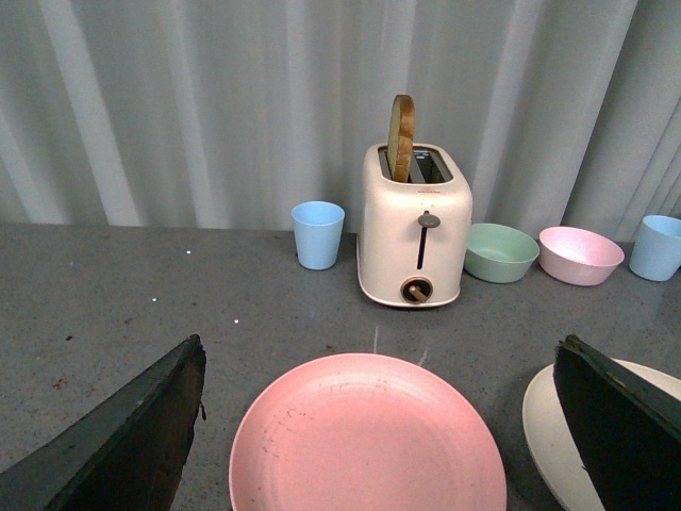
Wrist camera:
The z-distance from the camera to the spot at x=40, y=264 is sixty-four centimetres.
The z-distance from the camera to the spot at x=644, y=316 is fifty-seven centimetres.
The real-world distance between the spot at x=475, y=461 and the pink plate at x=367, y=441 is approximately ten centimetres.
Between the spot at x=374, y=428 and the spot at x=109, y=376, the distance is twenty-nine centimetres.
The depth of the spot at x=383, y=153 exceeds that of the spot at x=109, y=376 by sixteen centimetres.
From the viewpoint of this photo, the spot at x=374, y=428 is forty-one centimetres away.
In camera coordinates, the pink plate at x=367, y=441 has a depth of forty centimetres.
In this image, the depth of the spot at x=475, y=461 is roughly thirty-seven centimetres.
